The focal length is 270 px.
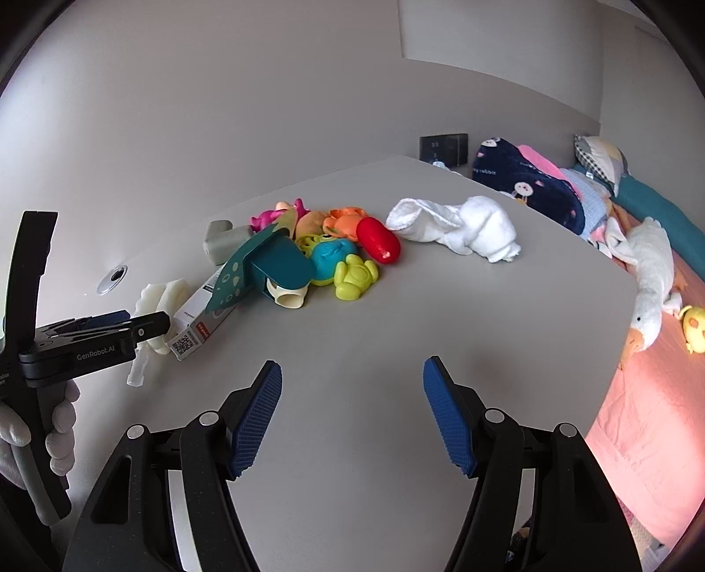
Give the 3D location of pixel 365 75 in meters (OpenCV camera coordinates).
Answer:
(0.022, -0.385, 0.356)

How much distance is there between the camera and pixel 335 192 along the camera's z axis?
0.38m

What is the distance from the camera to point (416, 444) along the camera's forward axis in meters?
0.14

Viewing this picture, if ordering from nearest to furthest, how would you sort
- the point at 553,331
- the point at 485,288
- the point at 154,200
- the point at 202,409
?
the point at 202,409 → the point at 553,331 → the point at 485,288 → the point at 154,200

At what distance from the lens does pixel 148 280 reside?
0.28 meters

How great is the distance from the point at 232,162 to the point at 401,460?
0.42 metres

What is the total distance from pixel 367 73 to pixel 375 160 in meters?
0.18

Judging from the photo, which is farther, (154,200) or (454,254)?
(154,200)

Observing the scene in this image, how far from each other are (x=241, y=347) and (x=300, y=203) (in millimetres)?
172

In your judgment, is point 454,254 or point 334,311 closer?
point 334,311

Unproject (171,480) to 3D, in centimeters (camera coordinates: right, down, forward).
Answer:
(-12.1, 12.3, 11.8)

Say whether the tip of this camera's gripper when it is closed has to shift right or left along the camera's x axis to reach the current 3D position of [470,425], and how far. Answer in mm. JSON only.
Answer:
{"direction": "right", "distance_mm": 35}

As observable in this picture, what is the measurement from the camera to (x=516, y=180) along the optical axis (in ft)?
1.55

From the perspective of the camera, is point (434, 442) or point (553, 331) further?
point (553, 331)

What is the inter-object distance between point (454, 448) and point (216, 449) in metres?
0.07

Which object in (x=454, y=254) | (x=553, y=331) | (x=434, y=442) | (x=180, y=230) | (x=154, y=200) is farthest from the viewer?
(x=180, y=230)

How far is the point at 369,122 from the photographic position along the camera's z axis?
42.3 cm

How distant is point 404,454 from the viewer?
13.4cm

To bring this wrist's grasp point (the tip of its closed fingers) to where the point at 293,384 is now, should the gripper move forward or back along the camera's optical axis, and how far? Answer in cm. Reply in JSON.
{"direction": "forward", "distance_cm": 4.3}

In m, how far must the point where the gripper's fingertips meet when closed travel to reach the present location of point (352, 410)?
0.04

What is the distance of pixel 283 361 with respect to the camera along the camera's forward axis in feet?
0.61

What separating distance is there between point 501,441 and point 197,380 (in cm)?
19.9

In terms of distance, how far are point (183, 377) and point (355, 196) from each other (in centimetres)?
31.2

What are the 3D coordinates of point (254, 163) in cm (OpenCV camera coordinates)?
(-15.2, -20.7, 36.7)

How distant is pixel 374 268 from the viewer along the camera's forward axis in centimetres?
23.1

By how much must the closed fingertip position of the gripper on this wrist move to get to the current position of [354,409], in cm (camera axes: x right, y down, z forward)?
(0.1, 3.4, 2.8)

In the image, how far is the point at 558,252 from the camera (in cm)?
25.0
